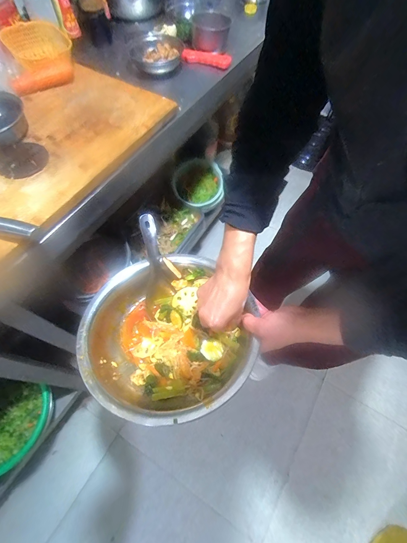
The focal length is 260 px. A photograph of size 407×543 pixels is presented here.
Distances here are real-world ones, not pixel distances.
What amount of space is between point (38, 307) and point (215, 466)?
2.796ft

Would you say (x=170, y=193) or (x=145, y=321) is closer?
(x=145, y=321)

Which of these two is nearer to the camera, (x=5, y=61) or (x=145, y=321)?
(x=145, y=321)

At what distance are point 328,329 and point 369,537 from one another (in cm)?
107.2

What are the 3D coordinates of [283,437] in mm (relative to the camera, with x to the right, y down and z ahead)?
(311, 648, 1035)

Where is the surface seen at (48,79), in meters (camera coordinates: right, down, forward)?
(-0.353, -0.436, 0.590)

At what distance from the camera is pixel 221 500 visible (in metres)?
0.921

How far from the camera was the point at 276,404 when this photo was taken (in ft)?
3.640

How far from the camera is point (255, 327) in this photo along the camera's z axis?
1.267 feet

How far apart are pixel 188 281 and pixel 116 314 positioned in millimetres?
146

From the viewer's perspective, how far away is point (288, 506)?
0.934 metres

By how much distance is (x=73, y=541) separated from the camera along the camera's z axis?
87.8 centimetres

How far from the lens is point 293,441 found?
1.025 metres

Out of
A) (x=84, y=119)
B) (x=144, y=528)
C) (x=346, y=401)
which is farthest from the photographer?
(x=346, y=401)

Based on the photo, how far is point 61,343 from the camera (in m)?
0.636

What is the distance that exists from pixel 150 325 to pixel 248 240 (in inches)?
9.89

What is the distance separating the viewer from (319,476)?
3.201ft

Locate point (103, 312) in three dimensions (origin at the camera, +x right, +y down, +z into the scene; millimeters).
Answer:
(-176, 73, 457)

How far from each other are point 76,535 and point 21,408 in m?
0.528

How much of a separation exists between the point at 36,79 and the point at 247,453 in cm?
132.0

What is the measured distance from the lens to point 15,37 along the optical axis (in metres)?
0.610

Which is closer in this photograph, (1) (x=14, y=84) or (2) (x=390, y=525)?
(1) (x=14, y=84)

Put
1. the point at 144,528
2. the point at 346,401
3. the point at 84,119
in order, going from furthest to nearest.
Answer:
the point at 346,401
the point at 144,528
the point at 84,119
